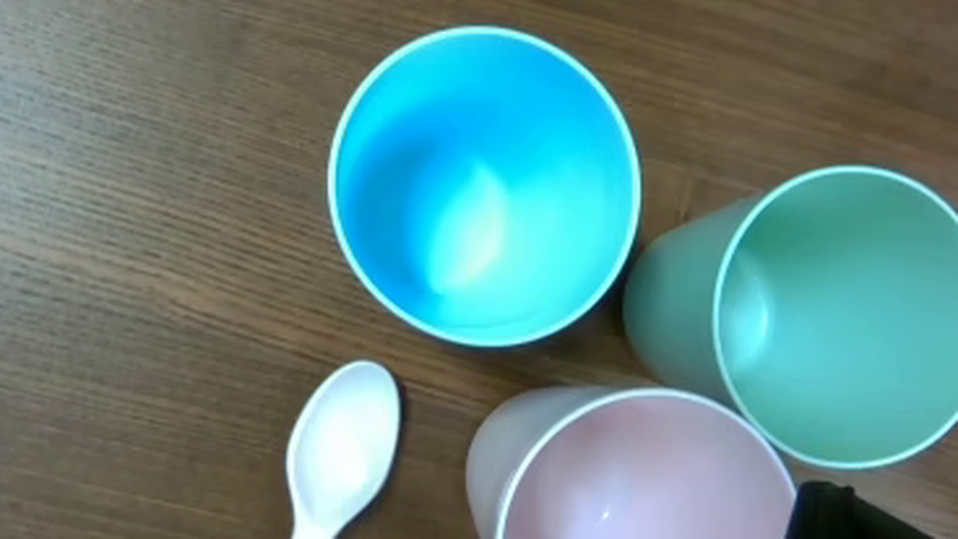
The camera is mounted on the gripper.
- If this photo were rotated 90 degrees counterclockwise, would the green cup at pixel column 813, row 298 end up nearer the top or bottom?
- top
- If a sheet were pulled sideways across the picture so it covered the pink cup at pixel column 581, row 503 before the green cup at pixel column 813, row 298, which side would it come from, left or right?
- left
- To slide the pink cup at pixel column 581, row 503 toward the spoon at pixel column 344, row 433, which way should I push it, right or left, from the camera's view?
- left
